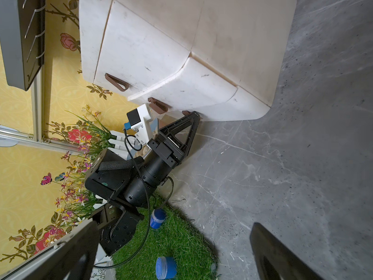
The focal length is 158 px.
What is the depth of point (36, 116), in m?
0.659
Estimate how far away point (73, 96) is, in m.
0.629
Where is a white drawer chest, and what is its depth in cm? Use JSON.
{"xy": [185, 47], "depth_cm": 15.2}
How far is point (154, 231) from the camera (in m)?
0.391
